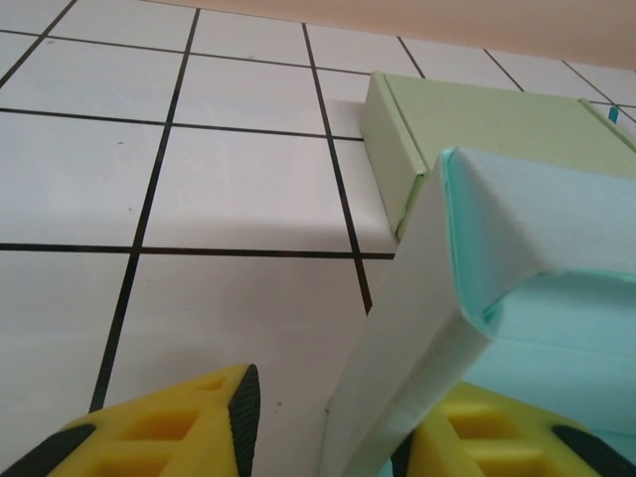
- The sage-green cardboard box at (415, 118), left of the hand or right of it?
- Right
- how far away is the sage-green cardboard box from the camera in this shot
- 8.1 in
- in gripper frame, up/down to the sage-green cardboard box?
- Up: 1.5 in
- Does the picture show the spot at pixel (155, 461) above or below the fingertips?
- Below
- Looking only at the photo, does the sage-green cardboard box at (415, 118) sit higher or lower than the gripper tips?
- Higher
